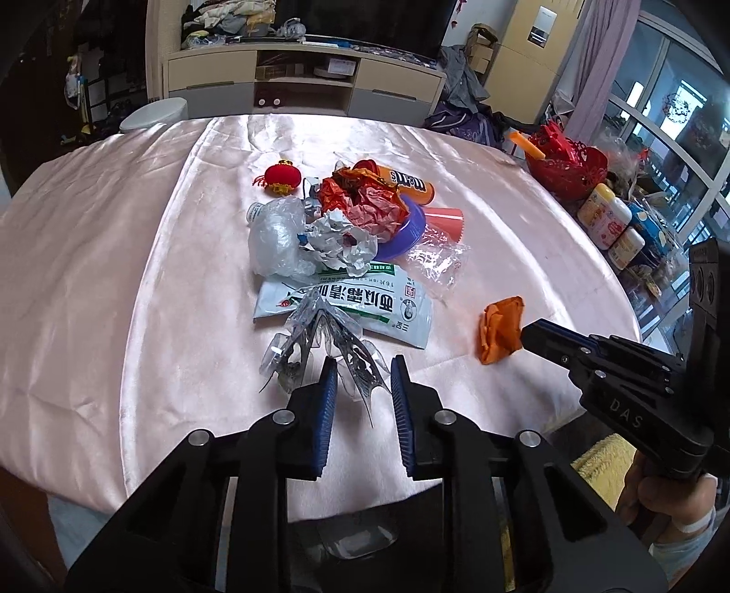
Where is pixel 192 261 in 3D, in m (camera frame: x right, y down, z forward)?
(-0.134, -0.025, 0.188)

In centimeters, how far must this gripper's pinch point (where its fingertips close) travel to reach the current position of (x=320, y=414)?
5.1

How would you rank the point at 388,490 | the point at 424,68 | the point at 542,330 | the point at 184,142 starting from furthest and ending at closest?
the point at 424,68 > the point at 184,142 > the point at 542,330 > the point at 388,490

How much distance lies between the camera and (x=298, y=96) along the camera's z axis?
48.57 inches

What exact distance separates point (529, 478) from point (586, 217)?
2.019 ft

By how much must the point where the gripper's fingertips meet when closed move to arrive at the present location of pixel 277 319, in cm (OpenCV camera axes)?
(-5.8, -1.7, 4.9)

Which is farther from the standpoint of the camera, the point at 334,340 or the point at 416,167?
the point at 416,167

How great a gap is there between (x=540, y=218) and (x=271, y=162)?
0.404m

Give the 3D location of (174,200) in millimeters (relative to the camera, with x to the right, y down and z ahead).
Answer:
(-190, -92, 220)

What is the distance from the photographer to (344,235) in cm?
18.1

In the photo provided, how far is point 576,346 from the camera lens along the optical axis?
0.131m

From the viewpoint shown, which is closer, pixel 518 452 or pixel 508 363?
pixel 518 452

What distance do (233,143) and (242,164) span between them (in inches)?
2.81

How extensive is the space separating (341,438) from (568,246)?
422mm

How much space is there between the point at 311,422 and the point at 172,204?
0.254m

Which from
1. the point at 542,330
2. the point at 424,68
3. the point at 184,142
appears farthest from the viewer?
the point at 424,68

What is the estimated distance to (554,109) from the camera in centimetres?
135.9

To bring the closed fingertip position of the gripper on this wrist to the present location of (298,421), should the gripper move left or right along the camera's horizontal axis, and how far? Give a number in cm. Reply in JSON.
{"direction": "left", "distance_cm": 2.0}

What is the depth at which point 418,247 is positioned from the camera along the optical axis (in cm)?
23.0

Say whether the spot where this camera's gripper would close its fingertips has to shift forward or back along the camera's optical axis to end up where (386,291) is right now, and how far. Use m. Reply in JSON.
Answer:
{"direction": "forward", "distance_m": 0.057}

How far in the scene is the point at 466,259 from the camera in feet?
0.862

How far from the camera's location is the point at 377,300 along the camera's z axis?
0.594 feet

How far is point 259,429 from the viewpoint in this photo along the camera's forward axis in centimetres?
7.1

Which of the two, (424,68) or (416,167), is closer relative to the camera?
(416,167)

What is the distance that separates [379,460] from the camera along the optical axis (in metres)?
0.139

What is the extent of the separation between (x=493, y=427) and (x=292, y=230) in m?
0.188

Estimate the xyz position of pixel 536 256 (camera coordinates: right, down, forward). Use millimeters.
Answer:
(213, -47, 304)
